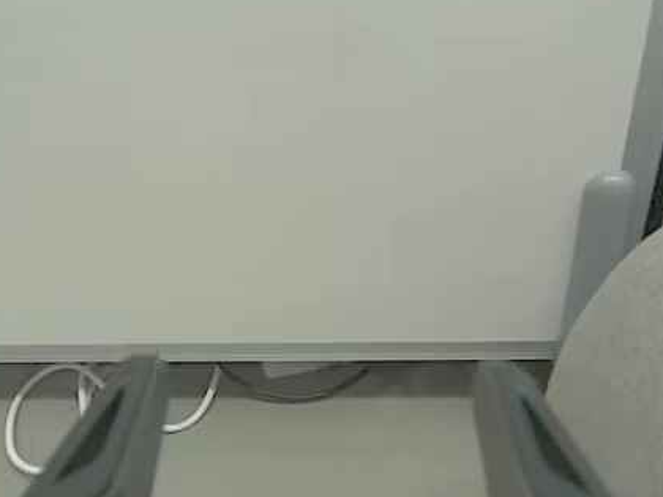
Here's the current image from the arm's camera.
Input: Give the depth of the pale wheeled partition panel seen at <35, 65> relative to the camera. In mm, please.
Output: Roughly 578 millimeters.
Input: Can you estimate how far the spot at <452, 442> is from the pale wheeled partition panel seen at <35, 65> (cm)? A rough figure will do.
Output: Estimated: 46 centimeters.
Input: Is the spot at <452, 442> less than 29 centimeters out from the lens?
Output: No.
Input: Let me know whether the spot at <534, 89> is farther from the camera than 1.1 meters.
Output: No.
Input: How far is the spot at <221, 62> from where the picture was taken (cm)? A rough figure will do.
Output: It's roughly 57 centimeters from the lens.
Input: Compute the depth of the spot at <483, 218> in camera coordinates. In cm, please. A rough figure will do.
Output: Estimated at 63 centimeters.
